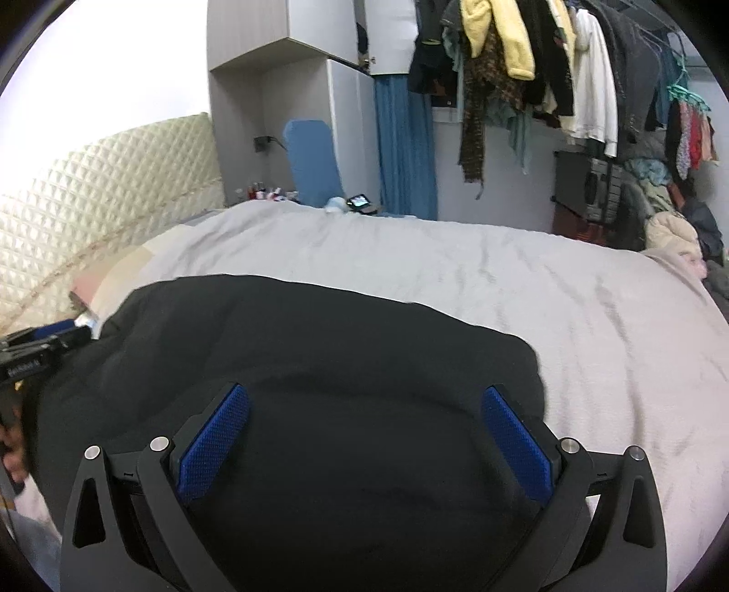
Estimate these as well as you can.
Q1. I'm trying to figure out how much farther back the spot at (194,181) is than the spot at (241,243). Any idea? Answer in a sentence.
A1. The depth gap between the spot at (241,243) and the farther spot at (194,181) is 9.6 inches.

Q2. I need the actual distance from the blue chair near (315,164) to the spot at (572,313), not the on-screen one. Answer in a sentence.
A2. In the real scene, the blue chair near (315,164) and the spot at (572,313) are separated by 43.6 inches, point to point.

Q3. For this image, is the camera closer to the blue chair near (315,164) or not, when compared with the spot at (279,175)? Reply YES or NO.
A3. YES

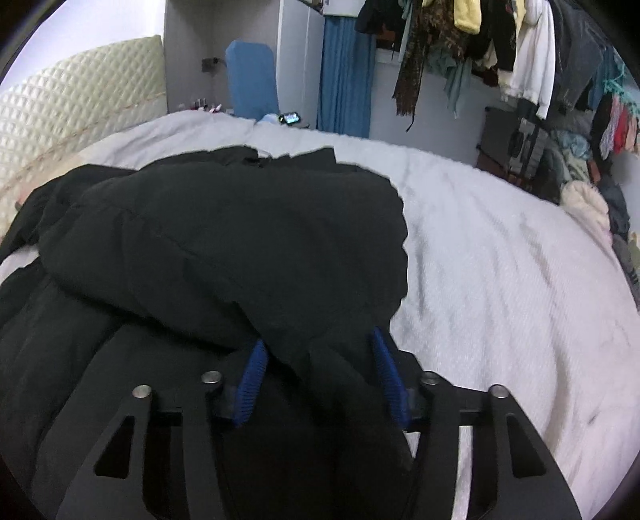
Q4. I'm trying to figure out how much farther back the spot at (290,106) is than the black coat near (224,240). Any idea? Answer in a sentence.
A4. The depth gap between the black coat near (224,240) and the farther spot at (290,106) is 45.1 inches.

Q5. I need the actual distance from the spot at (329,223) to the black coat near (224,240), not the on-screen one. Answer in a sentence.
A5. In the real scene, the spot at (329,223) and the black coat near (224,240) are separated by 2.5 inches, point to point.

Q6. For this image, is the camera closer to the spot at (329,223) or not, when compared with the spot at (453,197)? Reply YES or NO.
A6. YES

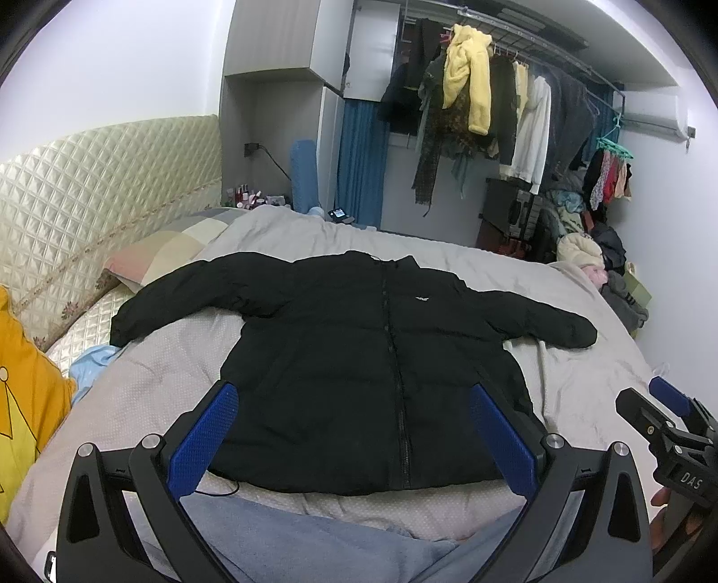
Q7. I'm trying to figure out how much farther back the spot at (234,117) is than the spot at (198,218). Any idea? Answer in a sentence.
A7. The depth gap between the spot at (198,218) and the farther spot at (234,117) is 11.3 inches.

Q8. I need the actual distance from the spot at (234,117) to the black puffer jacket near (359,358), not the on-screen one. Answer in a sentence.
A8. In the real scene, the spot at (234,117) and the black puffer jacket near (359,358) are separated by 58.7 inches, point to point.

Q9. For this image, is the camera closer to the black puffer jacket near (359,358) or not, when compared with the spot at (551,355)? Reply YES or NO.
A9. YES

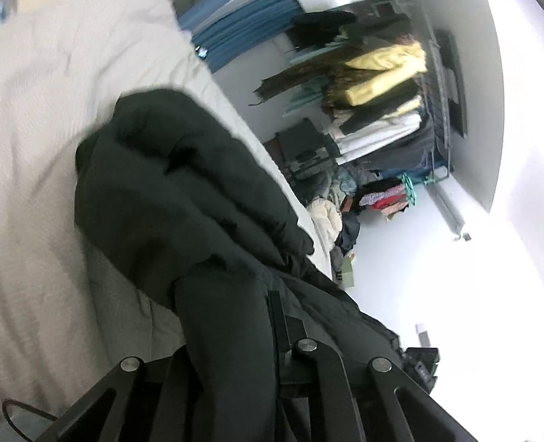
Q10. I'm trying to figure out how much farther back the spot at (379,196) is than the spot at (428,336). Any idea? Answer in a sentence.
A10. The depth gap between the spot at (428,336) and the farther spot at (379,196) is 23.5 inches.

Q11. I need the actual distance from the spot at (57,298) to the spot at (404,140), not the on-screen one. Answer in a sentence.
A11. In the real scene, the spot at (57,298) and the spot at (404,140) are separated by 87.2 inches, point to point.

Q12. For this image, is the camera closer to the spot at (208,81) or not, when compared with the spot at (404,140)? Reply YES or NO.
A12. YES

